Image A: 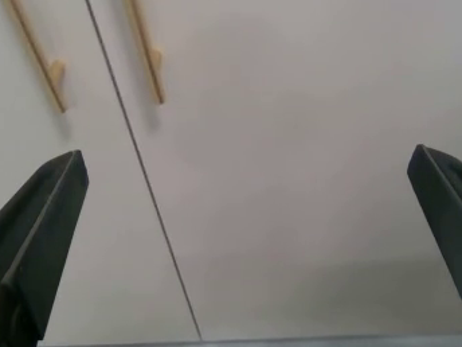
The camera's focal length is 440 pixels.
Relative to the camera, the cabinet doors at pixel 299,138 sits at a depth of 15.4 inches.
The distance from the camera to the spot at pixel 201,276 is 21.5 inches.
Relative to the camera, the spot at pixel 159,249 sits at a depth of 20.0 inches.
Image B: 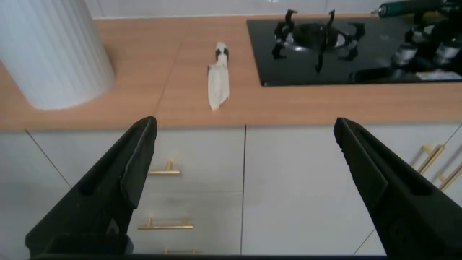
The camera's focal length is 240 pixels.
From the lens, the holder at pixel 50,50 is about 13.9 inches away.
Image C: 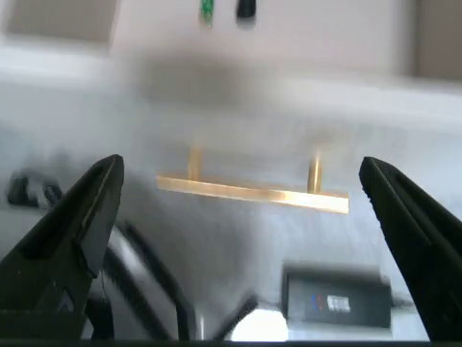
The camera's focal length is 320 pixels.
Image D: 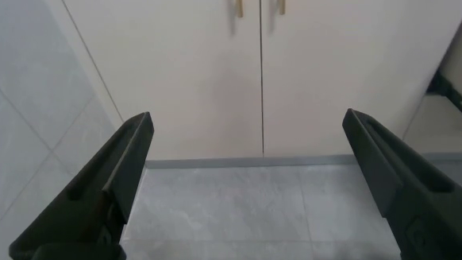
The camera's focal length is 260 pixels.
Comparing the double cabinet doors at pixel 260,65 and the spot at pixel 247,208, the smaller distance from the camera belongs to the double cabinet doors at pixel 260,65.
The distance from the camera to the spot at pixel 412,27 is 21.4 inches.
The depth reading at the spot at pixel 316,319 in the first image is 24.5 inches.
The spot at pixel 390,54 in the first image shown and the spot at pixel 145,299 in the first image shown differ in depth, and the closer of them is the spot at pixel 390,54 in the first image shown.
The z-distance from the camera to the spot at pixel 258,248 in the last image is 30.8 inches.
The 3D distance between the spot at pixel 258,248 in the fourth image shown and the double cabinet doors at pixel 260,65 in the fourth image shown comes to 21.3 inches.
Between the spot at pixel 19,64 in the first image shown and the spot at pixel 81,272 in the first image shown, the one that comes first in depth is the spot at pixel 19,64 in the first image shown.
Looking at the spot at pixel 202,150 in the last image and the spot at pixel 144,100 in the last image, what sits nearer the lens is the spot at pixel 144,100 in the last image.
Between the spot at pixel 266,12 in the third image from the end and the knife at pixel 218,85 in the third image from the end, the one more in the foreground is the knife at pixel 218,85 in the third image from the end.
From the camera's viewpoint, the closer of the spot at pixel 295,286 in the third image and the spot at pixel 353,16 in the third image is the spot at pixel 353,16 in the third image.
